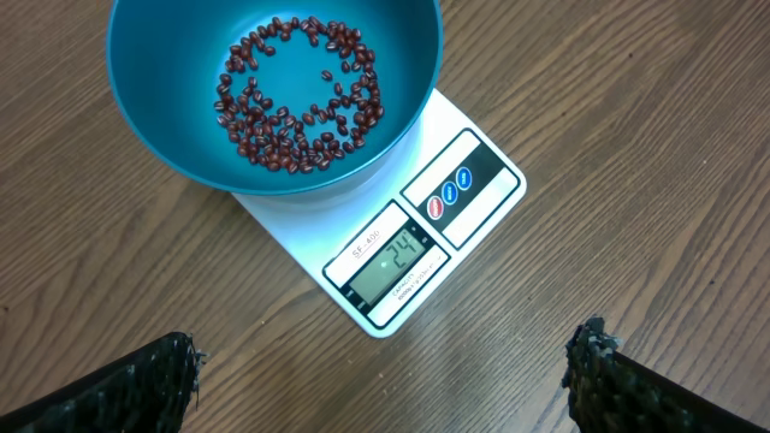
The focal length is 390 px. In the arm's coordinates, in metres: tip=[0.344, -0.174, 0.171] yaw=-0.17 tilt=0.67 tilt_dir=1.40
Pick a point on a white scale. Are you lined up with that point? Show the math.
White scale: at (407, 215)
Going straight down, the gripper lands at: (384, 321)
Gap right in the picture ≈ 0.015 m
Gap up in the picture ≈ 0.070 m
Picture right, in the arm's axes = (cos(yaw), sin(yaw)) = (cos(-0.17), sin(-0.17)) = (0.986, -0.169)
Picture up, in the arm's axes = (-sin(yaw), cos(yaw)) = (0.169, 0.986)
Move = gap right · picture right + gap up · picture up = 0.015 · (0.986, -0.169) + 0.070 · (0.169, 0.986) = (0.027, 0.066) m
New position = tip + move = (0.344, -0.174) + (0.027, 0.066) = (0.371, -0.108) m
Length of the move = √(0.027² + 0.066²) = 0.071 m
Lined up (within 0.02 m)? 0.071 ≥ 0.02, so no
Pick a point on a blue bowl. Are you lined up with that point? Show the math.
Blue bowl: at (172, 37)
Going straight down, the gripper lands at: (384, 321)
Gap right in the picture ≈ -0.127 m
Gap up in the picture ≈ 0.164 m
Picture right, in the arm's axes = (cos(yaw), sin(yaw)) = (cos(-0.17), sin(-0.17)) = (0.986, -0.169)
Picture up, in the arm's axes = (-sin(yaw), cos(yaw)) = (0.169, 0.986)
Move = gap right · picture right + gap up · picture up = -0.127 · (0.986, -0.169) + 0.164 · (0.169, 0.986) = (-0.098, 0.183) m
New position = tip + move = (0.344, -0.174) + (-0.098, 0.183) = (0.246, 0.009) m
Length of the move = √((-0.098)² + 0.183²) = 0.208 m
Lined up (within 0.02 m)? 0.208 ≥ 0.02, so no
